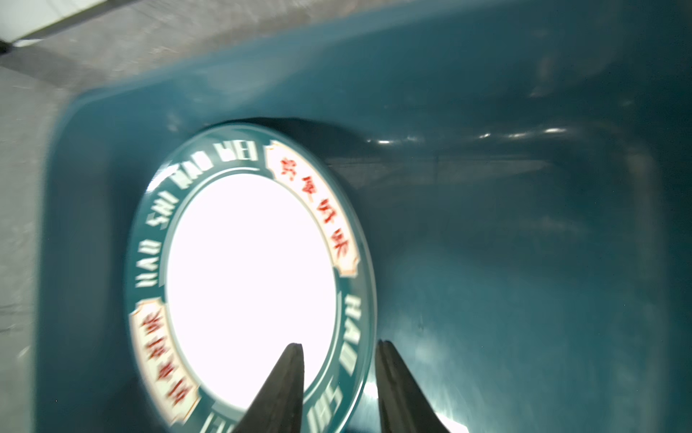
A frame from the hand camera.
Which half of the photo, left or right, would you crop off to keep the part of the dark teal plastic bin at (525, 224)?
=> Left
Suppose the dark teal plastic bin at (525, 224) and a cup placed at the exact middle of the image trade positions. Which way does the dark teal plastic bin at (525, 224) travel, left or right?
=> Left
